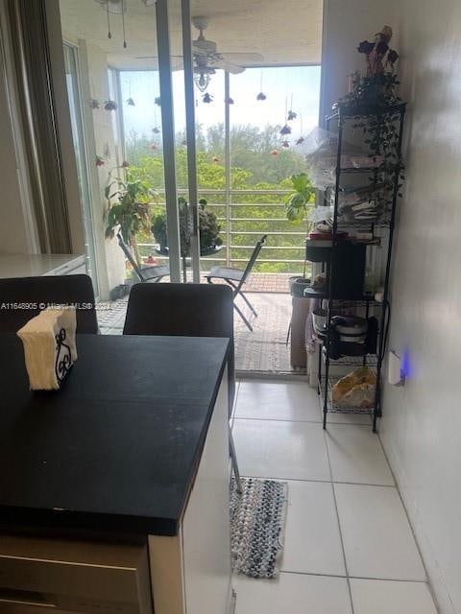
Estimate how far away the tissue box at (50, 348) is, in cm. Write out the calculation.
Endpoints: (48, 307), (48, 390)
Real size: about 18.5 cm
Apparent size = 390 - 307 = 83 px
Focal length: about 450 px
Distance = focal length * real size / apparent size = 450 * 18.5 / 83 = 100.3 cm
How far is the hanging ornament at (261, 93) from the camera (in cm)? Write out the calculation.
Endpoints: (262, 71), (257, 100)
Real size: about 28.6 cm
Apparent size = sqrt((262 - 257)^2 + (100 - 71)^2) = 29 px
Distance = focal length * real size / apparent size = 450 * 28.6 / 29 = 443.8 cm
